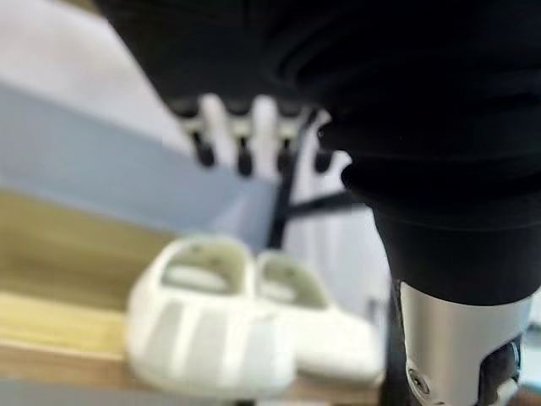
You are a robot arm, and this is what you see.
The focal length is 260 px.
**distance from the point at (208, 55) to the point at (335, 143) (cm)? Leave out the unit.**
4.5

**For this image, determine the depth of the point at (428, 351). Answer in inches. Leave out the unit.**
3.9

